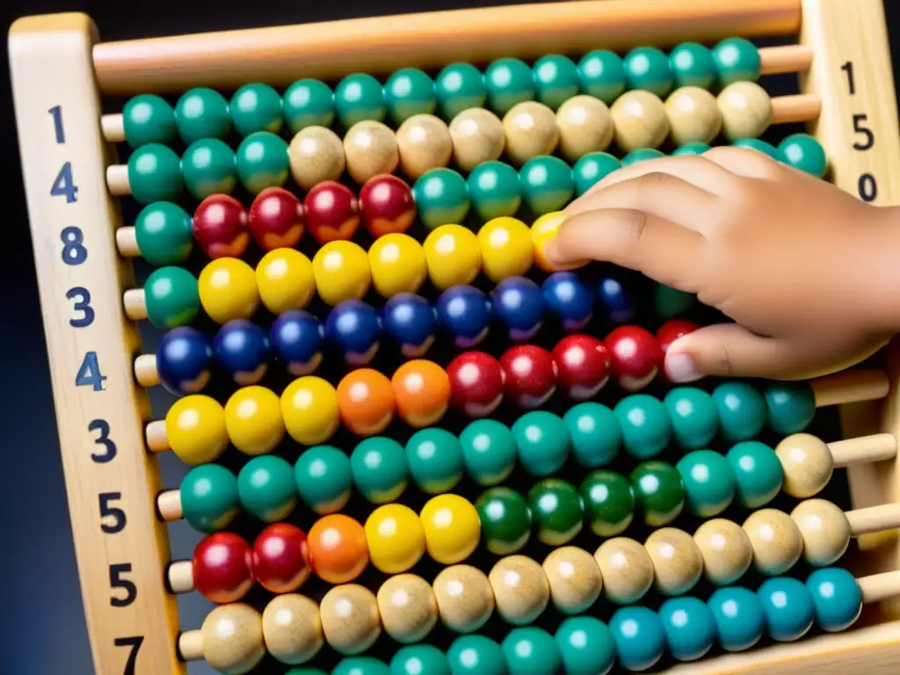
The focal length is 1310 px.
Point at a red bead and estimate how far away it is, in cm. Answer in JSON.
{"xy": [222, 567], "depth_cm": 27.9}
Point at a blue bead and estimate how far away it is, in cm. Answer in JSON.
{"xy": [184, 360], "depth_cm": 28.2}
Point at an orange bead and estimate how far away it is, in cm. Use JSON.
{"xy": [337, 548], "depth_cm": 28.0}
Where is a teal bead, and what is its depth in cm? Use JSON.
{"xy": [593, 434], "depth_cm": 29.1}
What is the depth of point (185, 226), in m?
0.29
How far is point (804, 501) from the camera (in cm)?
30.6
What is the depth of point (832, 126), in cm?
31.6
